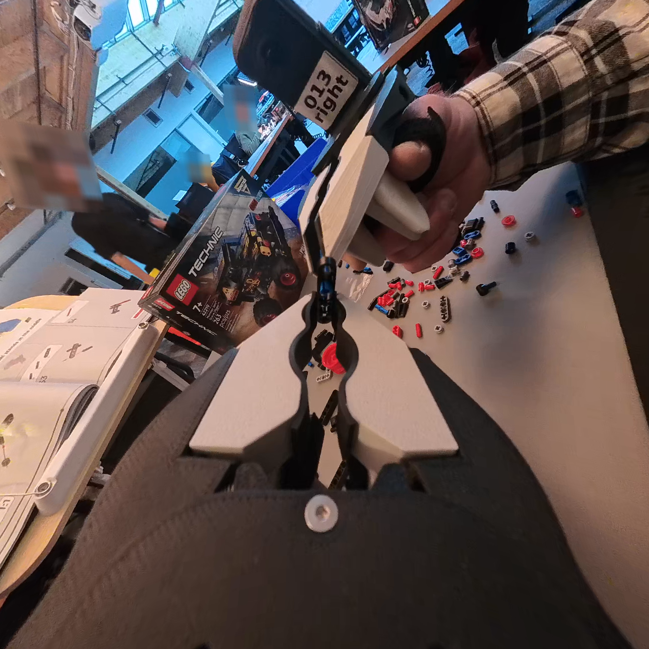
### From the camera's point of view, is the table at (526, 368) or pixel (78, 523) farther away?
pixel (78, 523)

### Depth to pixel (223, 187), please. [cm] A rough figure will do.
about 44 cm

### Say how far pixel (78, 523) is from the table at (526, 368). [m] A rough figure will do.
about 3.18 m

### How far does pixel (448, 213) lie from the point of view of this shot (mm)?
about 181 mm

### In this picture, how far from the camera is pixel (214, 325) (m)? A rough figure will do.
about 0.36 m

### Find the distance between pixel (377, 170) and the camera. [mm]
about 121 mm

